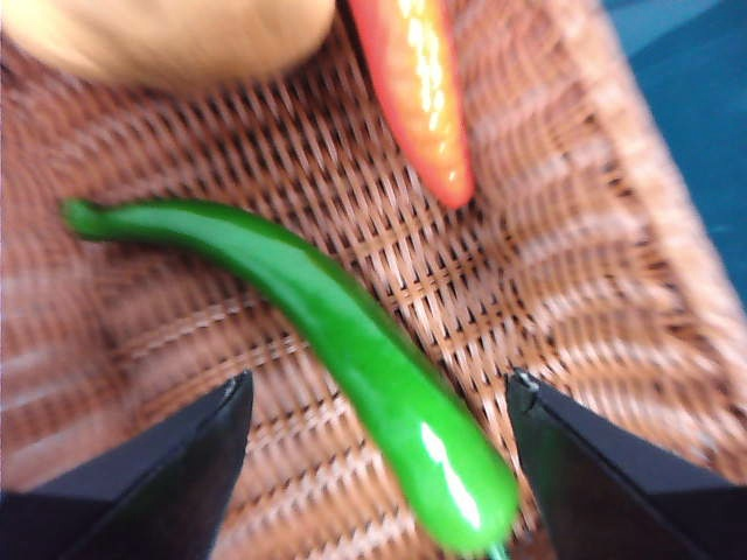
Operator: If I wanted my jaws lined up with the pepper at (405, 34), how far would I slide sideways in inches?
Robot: 0.3 in right
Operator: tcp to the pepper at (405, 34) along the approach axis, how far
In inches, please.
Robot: 2.4 in
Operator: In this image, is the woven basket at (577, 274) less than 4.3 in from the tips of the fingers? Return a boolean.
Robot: true
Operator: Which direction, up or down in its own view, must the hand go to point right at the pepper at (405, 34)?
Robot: up
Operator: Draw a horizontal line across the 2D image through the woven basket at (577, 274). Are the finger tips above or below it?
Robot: below
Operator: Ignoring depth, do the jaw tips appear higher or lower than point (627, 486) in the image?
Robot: higher
